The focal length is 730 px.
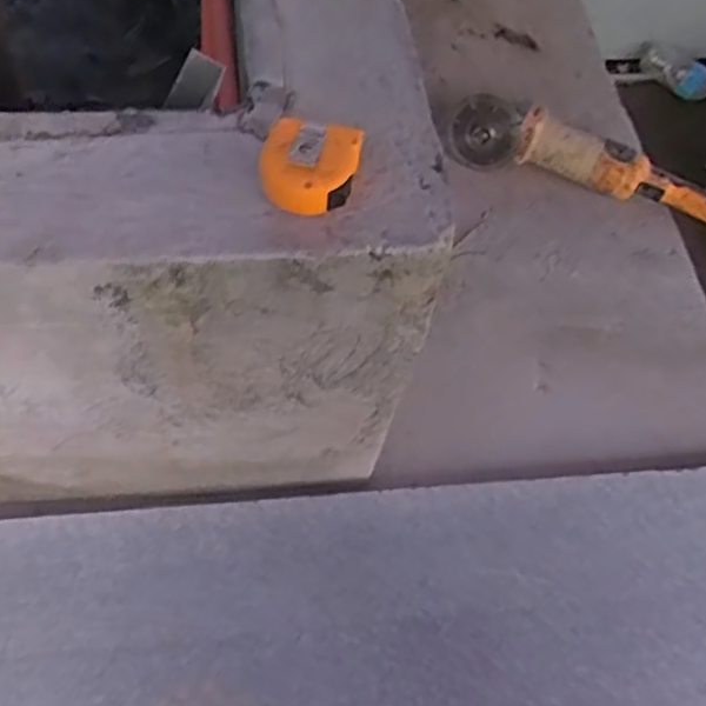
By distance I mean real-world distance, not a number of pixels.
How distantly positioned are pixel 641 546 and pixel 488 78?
803 mm

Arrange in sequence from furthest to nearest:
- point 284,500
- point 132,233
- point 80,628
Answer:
point 284,500 → point 80,628 → point 132,233

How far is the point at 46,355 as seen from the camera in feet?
1.638

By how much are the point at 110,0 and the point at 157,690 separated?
168.0 cm

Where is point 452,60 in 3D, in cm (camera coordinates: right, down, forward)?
(16.0, -47.9, 126.4)

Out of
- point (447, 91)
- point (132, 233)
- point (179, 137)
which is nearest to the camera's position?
point (132, 233)

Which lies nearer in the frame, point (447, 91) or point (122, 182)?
point (122, 182)

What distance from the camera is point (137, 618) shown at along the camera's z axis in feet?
2.186

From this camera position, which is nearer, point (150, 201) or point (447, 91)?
point (150, 201)

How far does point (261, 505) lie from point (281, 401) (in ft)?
0.589

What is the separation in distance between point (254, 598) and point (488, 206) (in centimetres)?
62.9

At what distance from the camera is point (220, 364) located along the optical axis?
54.1cm

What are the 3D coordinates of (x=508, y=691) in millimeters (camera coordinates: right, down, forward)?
(145, 317, 670)

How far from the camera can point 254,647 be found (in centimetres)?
66.0

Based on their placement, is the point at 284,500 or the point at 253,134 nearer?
the point at 253,134

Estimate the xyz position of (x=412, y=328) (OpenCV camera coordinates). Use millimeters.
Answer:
(42, -16, 534)

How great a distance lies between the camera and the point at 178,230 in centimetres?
44.3

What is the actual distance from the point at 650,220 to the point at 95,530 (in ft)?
2.778

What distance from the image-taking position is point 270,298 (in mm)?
482

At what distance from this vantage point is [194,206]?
0.456 metres

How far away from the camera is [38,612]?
660 millimetres

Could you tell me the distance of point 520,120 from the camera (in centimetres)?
104.9

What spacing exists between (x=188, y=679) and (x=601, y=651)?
392 mm
